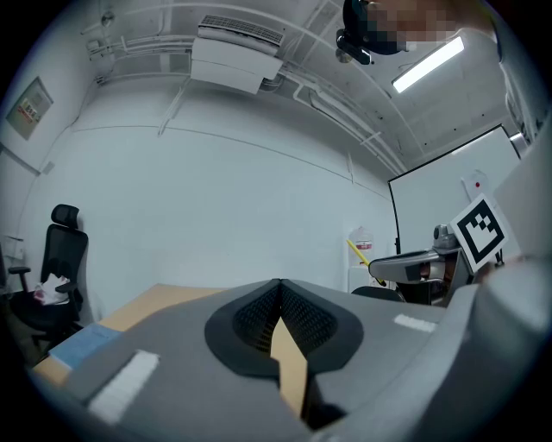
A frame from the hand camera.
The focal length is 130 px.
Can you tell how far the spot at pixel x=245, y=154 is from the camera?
1125 mm, roughly.
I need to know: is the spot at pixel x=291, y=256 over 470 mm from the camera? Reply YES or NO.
YES
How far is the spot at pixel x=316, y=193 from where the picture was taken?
1393 mm or so.
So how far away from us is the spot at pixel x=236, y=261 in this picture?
Around 936 mm.
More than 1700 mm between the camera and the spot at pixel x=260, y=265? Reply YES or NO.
NO
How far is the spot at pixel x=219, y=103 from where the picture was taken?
Estimated at 1106 mm.
